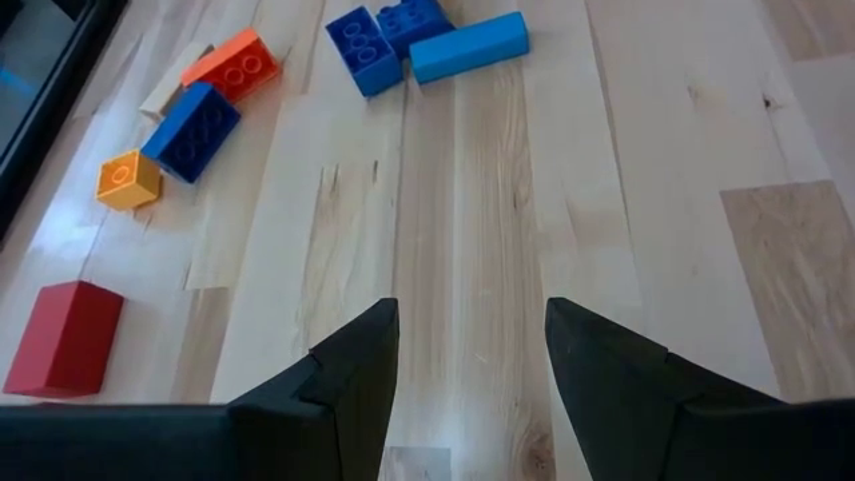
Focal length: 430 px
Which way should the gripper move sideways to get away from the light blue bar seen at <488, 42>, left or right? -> left
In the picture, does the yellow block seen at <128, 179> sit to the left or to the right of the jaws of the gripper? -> left
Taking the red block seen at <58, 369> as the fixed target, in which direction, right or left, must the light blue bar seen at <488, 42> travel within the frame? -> left
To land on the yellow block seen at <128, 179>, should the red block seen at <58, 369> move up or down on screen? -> up
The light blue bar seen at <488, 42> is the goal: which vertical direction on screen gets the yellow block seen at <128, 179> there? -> up
